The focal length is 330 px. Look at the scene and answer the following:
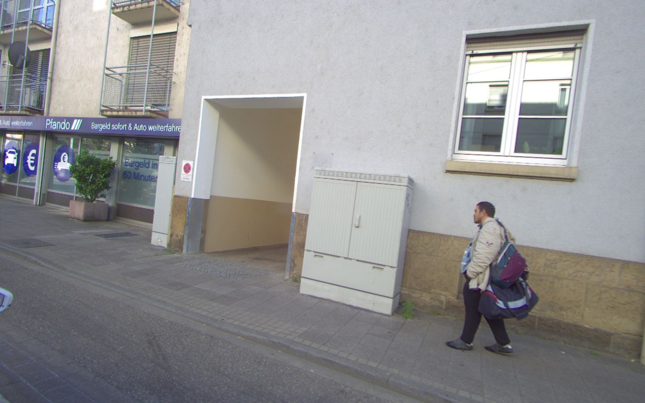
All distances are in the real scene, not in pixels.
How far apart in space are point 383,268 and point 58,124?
11.3m

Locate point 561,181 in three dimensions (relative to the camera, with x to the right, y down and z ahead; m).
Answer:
(2.99, -0.35, 4.16)

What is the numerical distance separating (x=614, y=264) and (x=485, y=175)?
1730 millimetres

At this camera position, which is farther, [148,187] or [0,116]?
[0,116]

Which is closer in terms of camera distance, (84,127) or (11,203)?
(84,127)

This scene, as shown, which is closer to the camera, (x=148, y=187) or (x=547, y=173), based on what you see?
(x=547, y=173)

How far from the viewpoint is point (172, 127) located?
826cm

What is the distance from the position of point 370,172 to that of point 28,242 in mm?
6500

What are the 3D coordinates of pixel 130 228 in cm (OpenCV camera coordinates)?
(-526, 48, 903)

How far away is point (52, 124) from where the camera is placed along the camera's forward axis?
10.5 meters

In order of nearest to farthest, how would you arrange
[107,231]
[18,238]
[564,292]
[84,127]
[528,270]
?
1. [528,270]
2. [564,292]
3. [18,238]
4. [107,231]
5. [84,127]

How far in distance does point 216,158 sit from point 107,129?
446 centimetres

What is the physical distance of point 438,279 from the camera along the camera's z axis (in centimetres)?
470

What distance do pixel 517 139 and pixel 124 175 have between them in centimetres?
1013

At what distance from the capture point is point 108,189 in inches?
375

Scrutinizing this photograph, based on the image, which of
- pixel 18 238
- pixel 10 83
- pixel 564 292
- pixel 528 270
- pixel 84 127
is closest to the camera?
pixel 528 270

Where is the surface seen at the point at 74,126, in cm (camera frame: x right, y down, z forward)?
(-748, -242, 994)

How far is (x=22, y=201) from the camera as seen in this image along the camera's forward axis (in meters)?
12.0

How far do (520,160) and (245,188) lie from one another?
5903mm

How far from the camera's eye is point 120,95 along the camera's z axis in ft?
31.7

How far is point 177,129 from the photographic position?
324 inches

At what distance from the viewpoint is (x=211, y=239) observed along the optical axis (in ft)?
23.9

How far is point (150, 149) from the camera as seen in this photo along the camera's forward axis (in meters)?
11.2
